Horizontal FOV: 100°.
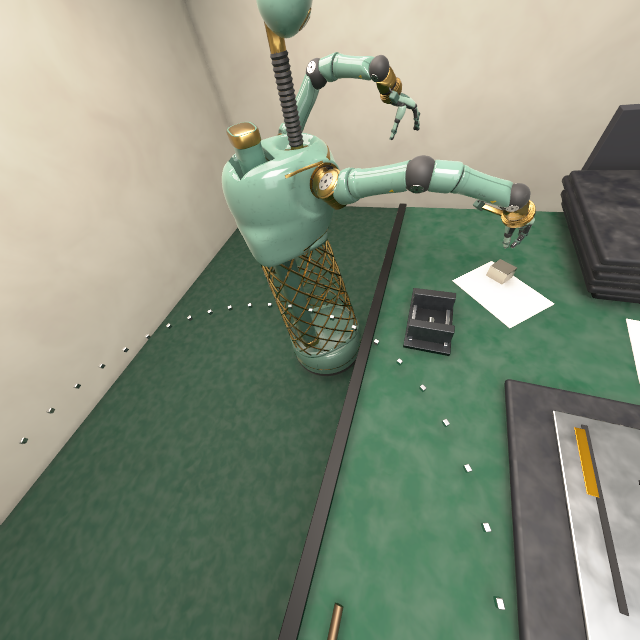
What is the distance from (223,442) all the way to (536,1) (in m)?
2.752

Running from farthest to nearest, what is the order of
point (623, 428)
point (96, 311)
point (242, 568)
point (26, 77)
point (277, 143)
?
point (96, 311) → point (26, 77) → point (242, 568) → point (277, 143) → point (623, 428)

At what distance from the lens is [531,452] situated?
53.4cm

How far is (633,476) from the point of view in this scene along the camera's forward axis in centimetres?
48.2

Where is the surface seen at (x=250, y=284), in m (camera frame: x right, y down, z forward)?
(-0.550, -0.281, 2.106)

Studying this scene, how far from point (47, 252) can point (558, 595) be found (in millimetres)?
2095

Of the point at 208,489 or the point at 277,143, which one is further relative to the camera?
the point at 208,489

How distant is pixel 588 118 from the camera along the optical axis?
159.8 cm

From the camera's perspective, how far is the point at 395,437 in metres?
0.611

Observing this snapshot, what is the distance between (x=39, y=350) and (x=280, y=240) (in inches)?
57.74

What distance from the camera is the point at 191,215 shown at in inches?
82.51

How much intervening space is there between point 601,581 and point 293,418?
116.5cm

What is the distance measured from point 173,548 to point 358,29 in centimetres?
291.9

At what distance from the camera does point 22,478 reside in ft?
4.514

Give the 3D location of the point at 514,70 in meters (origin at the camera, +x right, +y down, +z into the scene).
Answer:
(1.125, -1.444, 1.540)

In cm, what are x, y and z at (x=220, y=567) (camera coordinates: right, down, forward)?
(-41.0, 102.0, 109.7)

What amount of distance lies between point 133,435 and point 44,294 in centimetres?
86.3

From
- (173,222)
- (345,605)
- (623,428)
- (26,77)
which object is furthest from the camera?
(173,222)

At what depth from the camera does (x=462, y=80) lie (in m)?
1.639

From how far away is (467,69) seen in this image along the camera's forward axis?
1596mm

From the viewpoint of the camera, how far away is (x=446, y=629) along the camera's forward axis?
43.0 centimetres

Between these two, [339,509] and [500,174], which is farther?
[500,174]

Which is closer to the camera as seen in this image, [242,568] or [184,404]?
[242,568]
